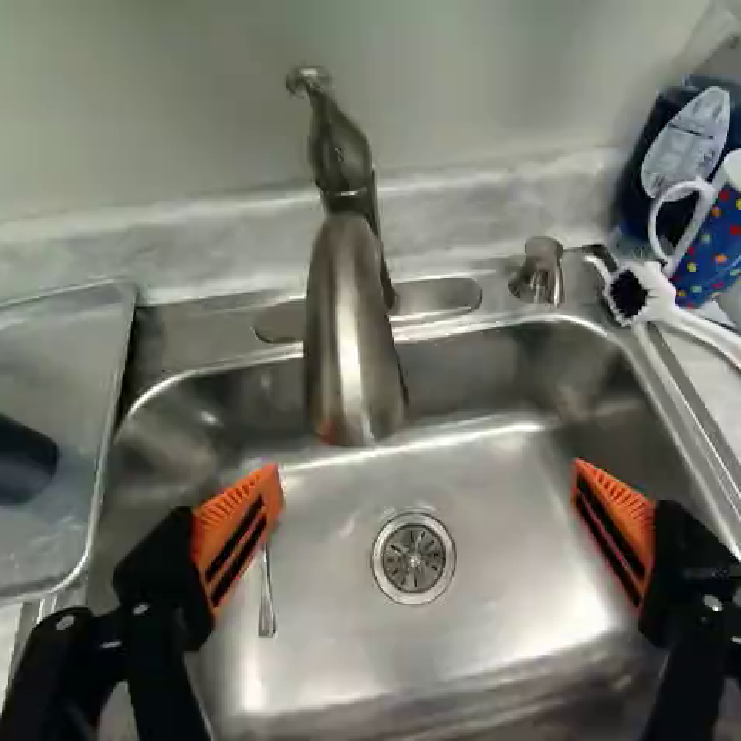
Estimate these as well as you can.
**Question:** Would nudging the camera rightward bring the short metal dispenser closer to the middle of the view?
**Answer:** yes

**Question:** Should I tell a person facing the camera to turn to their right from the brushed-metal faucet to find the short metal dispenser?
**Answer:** no

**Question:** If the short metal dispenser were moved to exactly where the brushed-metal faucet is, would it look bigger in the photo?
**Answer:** yes

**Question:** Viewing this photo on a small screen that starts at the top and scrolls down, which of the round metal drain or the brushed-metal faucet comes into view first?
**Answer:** the brushed-metal faucet

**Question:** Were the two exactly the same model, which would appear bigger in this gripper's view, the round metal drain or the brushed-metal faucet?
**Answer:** the brushed-metal faucet

